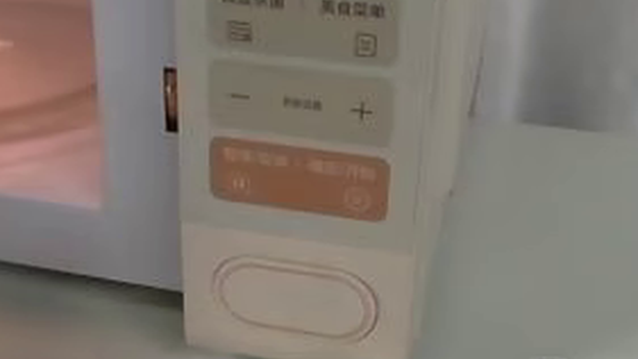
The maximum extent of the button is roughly 58 millimetres.
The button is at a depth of 305 millimetres.
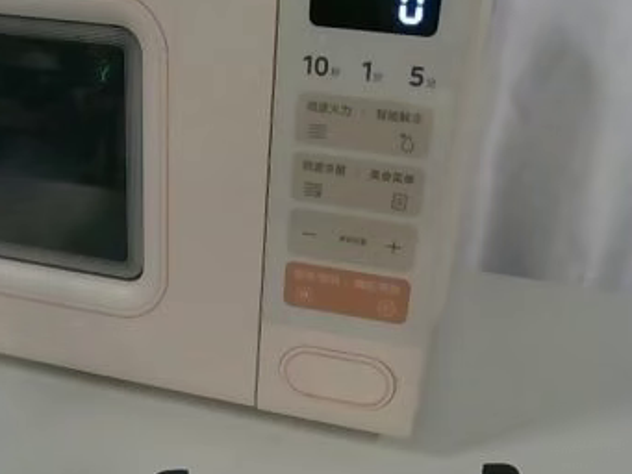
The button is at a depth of 358 millimetres.
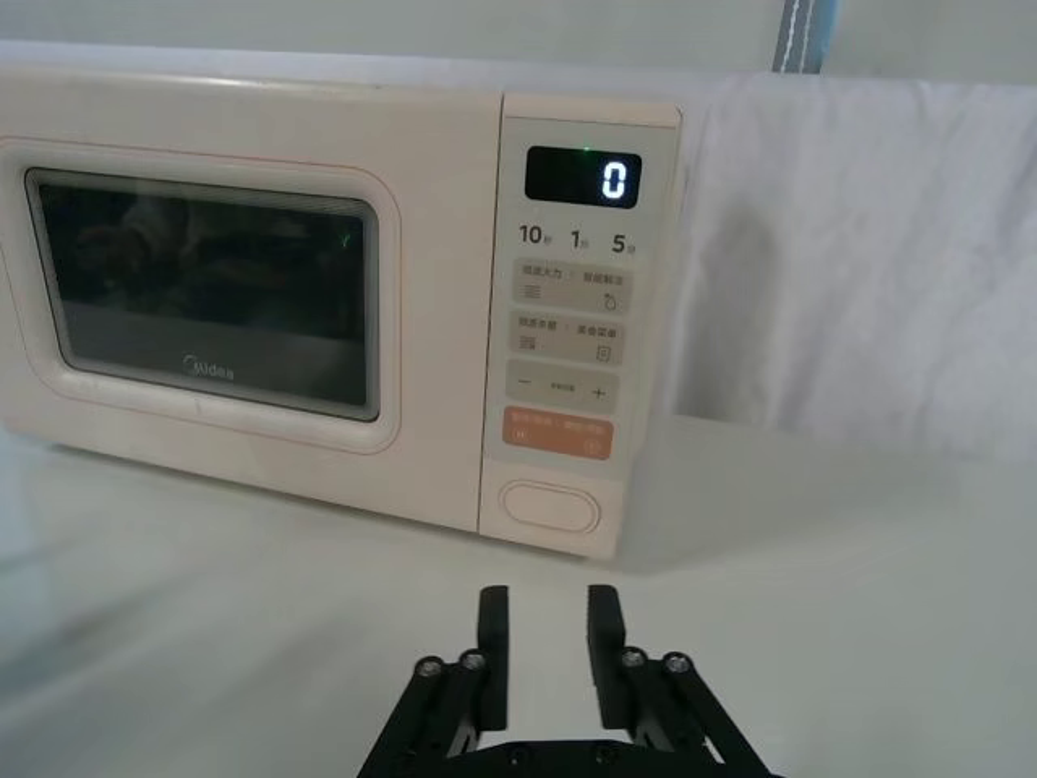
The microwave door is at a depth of 373 millimetres.
